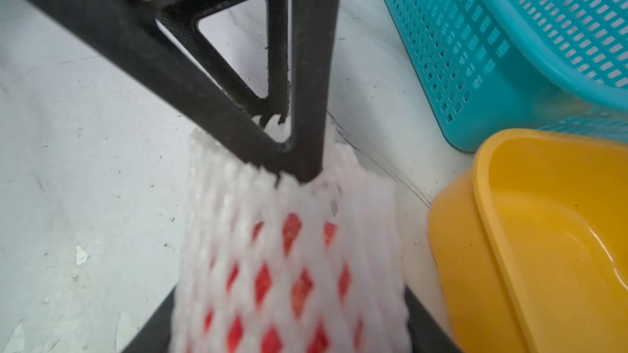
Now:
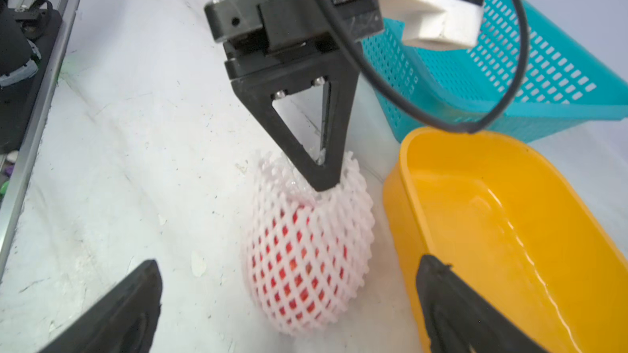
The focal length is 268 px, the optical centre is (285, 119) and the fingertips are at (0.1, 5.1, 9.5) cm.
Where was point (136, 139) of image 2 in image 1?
[66, 122]
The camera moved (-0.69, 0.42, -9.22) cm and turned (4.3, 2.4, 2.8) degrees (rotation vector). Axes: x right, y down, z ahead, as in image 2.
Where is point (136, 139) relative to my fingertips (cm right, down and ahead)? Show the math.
Same point in image 1: (66, 122)
Lens distortion: small
With the camera's turn undone = (66, 122) rotated by (-4.3, -2.4, -2.8) degrees = (46, 154)
Shift in x = 46 − 136 = -90 px
Pixels from centre = 46 − 285 = -239 px
Depth = (focal length × move right − pixels from centre × move ahead) ÷ shift = (268 × (-0.69) − (-239) × (-9.22)) ÷ (-90) = (-184.92 − 2203.58) ÷ (-90) = -2388.5 ÷ (-90) = 26.5 cm
Right of the camera ≈ -14.8 cm
Down from the camera ≈ 1.8 cm
From the fingertips = (right, down, depth) − fingertips = (-14.8, 1.8, 26.5) − (0.1, 5.1, 9.5) = (-14.9, -3.3, 17.0) cm
Would the fingertips close on that exact spot? no
